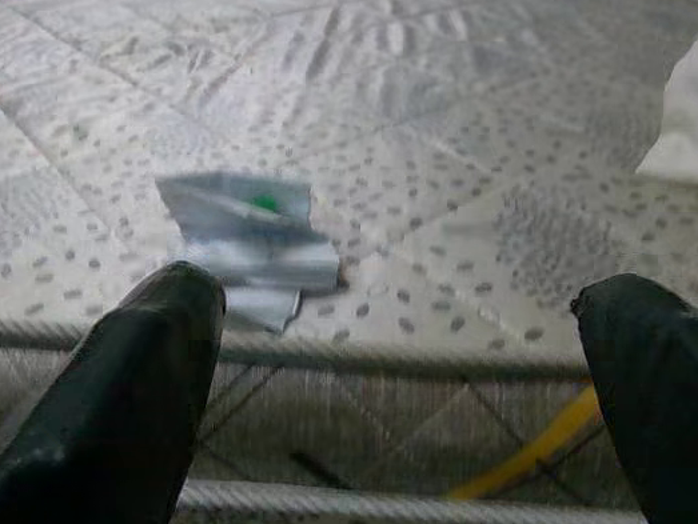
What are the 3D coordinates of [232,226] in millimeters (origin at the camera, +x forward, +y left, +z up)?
(259, 55, 17)

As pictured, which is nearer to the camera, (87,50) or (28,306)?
(28,306)

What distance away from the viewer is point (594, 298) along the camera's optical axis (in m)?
0.097

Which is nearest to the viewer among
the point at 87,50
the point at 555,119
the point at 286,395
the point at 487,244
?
the point at 286,395

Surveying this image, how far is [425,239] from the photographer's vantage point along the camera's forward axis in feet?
0.952

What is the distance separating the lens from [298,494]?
0.810 ft

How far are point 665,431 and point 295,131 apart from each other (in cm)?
34.9

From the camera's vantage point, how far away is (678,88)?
0.345 m

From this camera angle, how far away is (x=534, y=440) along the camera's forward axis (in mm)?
227

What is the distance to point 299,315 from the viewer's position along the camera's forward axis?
0.816ft

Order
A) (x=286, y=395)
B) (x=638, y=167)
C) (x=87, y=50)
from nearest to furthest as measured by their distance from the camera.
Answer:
1. (x=286, y=395)
2. (x=638, y=167)
3. (x=87, y=50)

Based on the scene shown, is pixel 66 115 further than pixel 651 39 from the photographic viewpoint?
No

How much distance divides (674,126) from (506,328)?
0.210 metres

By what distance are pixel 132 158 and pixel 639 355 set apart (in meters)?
0.354

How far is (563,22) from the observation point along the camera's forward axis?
0.603 meters

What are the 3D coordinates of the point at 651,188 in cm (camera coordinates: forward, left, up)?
(32.7, -18.3, 4.4)

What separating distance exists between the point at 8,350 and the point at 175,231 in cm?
9.7

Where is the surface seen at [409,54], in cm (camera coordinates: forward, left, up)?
(52.0, -5.7, 19.8)

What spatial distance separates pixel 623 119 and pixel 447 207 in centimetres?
19.2

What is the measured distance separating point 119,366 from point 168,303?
0.053ft

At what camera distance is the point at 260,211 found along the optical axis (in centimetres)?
25.8

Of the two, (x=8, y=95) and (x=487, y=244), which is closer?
(x=487, y=244)

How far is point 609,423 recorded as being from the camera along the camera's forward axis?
9.0 cm
